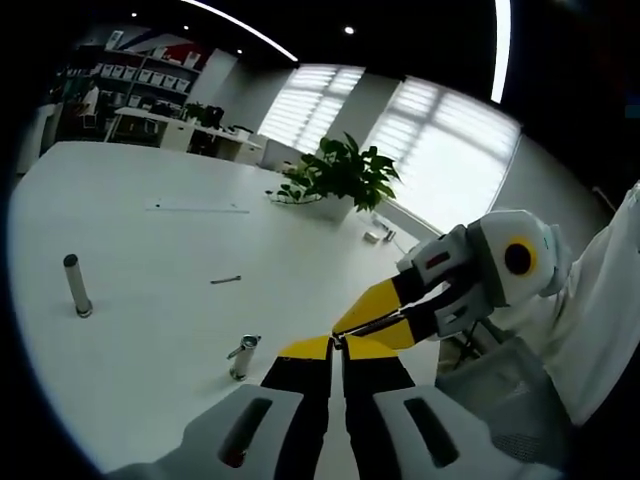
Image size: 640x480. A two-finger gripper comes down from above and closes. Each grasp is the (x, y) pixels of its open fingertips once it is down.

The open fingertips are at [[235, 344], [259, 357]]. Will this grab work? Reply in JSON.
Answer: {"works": true}

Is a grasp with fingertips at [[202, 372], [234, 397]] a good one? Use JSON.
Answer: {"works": false, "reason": "misses"}

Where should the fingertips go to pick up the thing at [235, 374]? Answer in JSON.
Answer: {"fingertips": [[233, 344], [249, 374]]}

